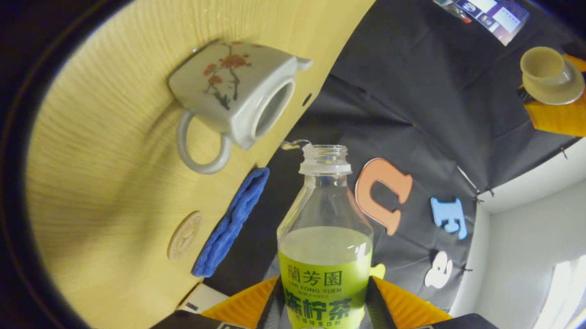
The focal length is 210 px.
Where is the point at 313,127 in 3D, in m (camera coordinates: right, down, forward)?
(0.082, -0.179, 0.864)

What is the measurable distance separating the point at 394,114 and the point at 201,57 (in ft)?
3.736

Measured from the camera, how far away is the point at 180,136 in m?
0.120

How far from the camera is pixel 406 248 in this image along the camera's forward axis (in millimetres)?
788

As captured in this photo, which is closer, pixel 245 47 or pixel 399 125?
pixel 245 47

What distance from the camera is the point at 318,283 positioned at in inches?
3.82

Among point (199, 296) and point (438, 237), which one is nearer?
point (199, 296)

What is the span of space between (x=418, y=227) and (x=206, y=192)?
3.249 feet

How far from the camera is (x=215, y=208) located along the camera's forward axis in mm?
371

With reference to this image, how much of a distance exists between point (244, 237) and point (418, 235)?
831mm

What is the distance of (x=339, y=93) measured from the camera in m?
0.968

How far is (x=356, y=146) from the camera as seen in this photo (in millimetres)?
894

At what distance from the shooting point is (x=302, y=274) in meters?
0.101

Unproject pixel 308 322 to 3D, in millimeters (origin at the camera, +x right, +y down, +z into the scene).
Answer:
(4, 120, 99)

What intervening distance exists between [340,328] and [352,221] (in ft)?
0.291

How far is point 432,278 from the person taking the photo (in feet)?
2.500

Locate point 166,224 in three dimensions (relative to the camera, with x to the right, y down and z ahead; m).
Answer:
(-0.156, 0.073, 0.202)

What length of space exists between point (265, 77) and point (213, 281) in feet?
2.412

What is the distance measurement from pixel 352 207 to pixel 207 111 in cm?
10.6

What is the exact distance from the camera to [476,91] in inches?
26.60

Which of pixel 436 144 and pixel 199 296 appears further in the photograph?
pixel 436 144

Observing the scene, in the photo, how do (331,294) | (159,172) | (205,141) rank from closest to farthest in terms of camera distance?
(331,294), (159,172), (205,141)

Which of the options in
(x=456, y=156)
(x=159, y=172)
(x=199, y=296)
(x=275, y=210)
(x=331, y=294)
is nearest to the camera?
(x=331, y=294)
